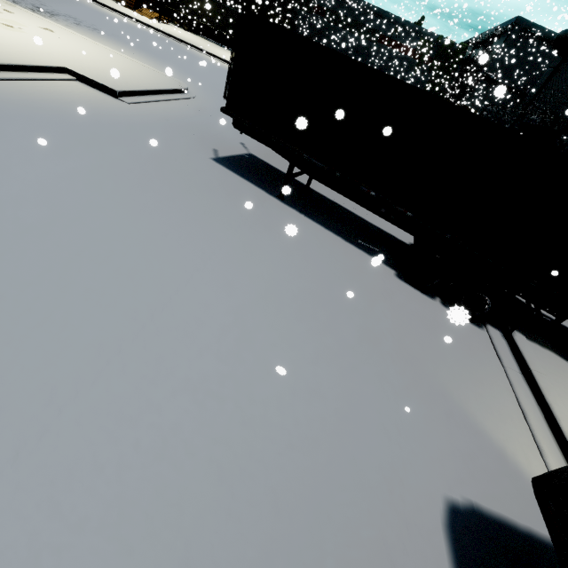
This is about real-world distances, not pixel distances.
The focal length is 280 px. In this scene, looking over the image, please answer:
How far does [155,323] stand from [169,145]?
6768 millimetres

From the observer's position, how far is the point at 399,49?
43531mm

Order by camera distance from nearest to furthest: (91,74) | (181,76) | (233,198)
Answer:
(233,198)
(91,74)
(181,76)

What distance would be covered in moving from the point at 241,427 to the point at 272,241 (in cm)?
417

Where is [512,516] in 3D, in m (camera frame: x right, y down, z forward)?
(2.95, 2.99, 3.66)

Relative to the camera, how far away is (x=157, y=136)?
8773mm

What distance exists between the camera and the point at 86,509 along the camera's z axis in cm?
243

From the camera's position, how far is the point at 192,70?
18.4 metres

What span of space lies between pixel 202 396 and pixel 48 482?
149 cm

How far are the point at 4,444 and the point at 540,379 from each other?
26.8ft

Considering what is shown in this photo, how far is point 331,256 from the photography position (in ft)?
22.8

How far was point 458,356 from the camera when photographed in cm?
574

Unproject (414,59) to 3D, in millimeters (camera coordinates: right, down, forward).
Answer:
(20137, -34609, 43688)

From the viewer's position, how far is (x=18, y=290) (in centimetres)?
365

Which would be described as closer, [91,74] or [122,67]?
[91,74]

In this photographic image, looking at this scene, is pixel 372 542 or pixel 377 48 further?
pixel 377 48

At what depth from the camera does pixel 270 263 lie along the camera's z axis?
590 cm

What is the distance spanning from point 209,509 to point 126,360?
186cm

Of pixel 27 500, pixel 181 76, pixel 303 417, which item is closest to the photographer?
pixel 27 500

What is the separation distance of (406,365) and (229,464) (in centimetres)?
346

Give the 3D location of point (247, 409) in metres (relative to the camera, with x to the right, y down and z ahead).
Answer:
(-0.46, 1.56, 3.52)

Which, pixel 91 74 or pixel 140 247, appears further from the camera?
pixel 91 74

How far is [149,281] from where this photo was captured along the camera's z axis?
448 centimetres
